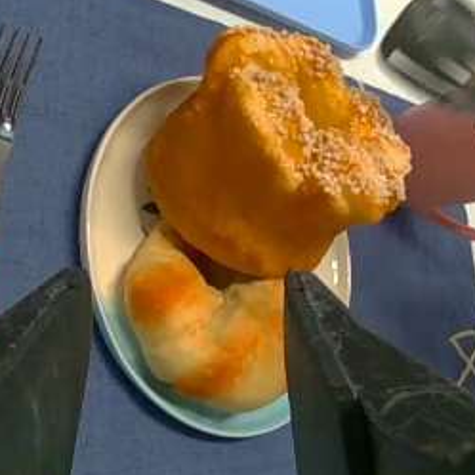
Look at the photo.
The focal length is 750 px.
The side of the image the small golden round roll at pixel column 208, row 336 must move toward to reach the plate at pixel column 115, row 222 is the left.
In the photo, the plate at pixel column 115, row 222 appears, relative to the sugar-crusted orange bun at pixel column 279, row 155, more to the left.
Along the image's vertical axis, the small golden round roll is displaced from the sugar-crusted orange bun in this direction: down.
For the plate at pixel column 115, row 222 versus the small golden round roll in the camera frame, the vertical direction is up.
